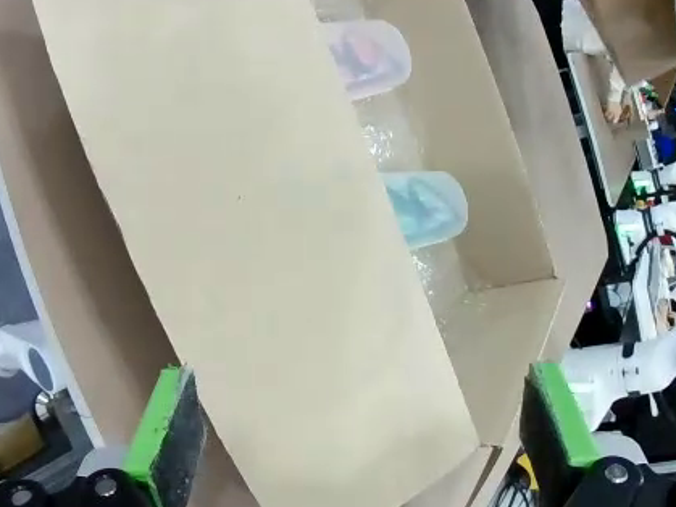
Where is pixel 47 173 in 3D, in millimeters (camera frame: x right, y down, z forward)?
(-140, -37, 256)

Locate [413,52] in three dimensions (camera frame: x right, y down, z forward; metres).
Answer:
(0.069, -0.184, 0.512)

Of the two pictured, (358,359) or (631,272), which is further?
(631,272)

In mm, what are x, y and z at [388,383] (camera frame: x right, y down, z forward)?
(25, 67, 297)

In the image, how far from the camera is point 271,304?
0.859 feet

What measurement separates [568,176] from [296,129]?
903mm

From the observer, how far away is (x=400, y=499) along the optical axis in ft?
0.987

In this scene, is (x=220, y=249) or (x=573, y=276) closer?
(x=220, y=249)

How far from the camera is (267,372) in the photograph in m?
0.260

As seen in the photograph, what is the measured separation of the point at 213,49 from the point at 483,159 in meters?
0.338

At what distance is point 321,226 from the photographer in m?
0.278

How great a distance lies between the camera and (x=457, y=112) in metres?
0.522

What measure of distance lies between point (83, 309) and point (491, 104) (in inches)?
15.67

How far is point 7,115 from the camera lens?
240 millimetres

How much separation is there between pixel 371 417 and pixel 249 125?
0.156 metres

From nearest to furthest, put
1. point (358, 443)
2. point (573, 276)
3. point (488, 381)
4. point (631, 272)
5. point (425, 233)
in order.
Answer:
1. point (358, 443)
2. point (488, 381)
3. point (425, 233)
4. point (573, 276)
5. point (631, 272)

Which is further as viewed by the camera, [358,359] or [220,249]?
[358,359]

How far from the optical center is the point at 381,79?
17.58 inches

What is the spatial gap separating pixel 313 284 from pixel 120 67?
0.432ft

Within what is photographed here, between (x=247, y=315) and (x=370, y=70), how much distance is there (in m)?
0.253

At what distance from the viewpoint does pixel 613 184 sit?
7.125 ft

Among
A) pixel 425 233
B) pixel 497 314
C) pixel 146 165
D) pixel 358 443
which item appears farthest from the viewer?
pixel 497 314

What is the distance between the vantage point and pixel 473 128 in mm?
524
